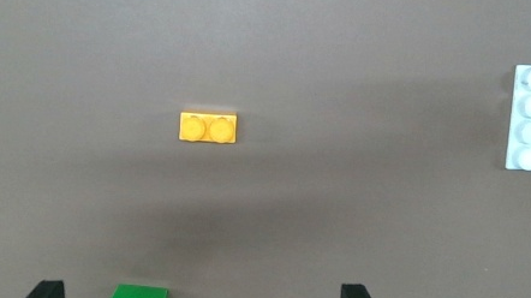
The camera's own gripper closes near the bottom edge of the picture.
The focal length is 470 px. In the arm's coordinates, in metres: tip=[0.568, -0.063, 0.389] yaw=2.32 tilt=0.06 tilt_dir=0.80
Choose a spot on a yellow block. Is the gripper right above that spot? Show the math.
Yellow block: pixel (215, 129)
Spot straight below the gripper: (224, 124)
Gap right in the image ≈ -0.010 m
Gap up in the image ≈ -0.005 m
Image right, in the arm's axes = (cos(yaw), sin(yaw)) = (cos(2.32), sin(2.32)) = (-0.681, 0.732)
Image up, in the arm's axes = (-sin(yaw), cos(yaw)) = (-0.732, -0.681)
Move = gap right * image right + gap up * image up = -0.010 * (-0.681, 0.732) + (-0.005) * (-0.732, -0.681) = (0.010, -0.004) m
Goal = tip + move = (0.568, -0.063) + (0.010, -0.004) = (0.578, -0.067) m
Distance to move = sqrt(0.010^2 + (-0.004)^2) = 0.011 m
Lined up (within 0.02 m)? 0.011 < 0.02, so yes
